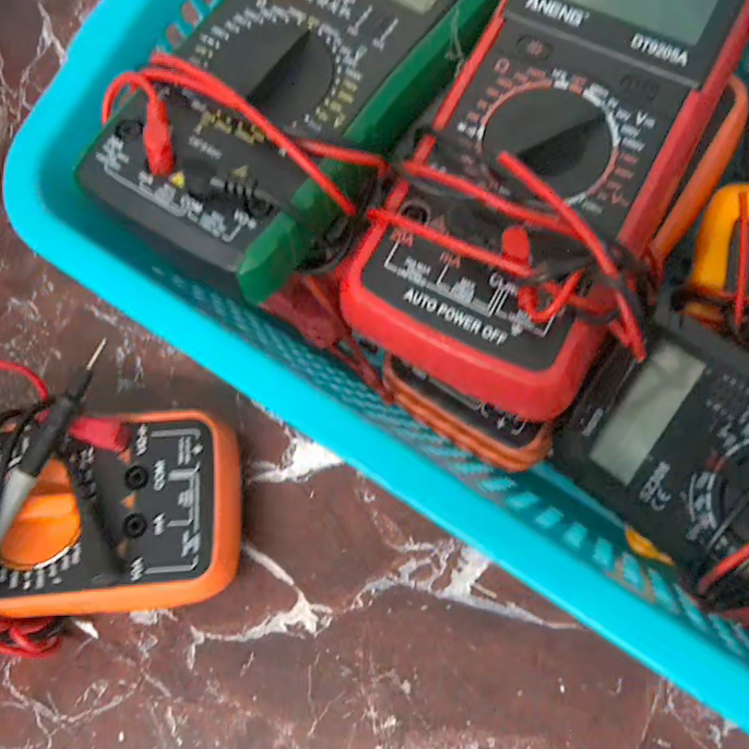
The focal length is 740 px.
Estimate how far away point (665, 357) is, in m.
0.247
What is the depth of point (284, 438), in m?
0.337
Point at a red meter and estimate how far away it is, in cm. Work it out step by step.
Pixel: (595, 79)
Opposite edges: (452, 88), (668, 207)
Apparent size = √((668 − 452)² + (207 − 88)²) = 247 px
Physical size ≈ 8.6 cm
Distance from the camera = focal length × physical size / apparent size = 740 × 8.6 / 247 = 25.8 cm
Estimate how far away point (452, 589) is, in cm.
31.1
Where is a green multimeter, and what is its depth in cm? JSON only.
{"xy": [355, 15], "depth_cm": 26.5}
